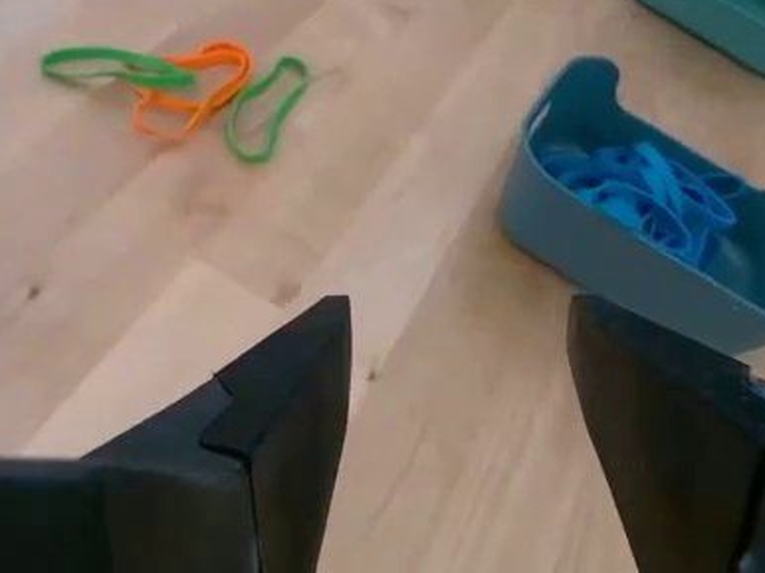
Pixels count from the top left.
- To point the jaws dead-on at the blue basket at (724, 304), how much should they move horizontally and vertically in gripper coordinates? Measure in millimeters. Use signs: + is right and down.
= 122, 67
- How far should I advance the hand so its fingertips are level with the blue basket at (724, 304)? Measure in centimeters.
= 14.0
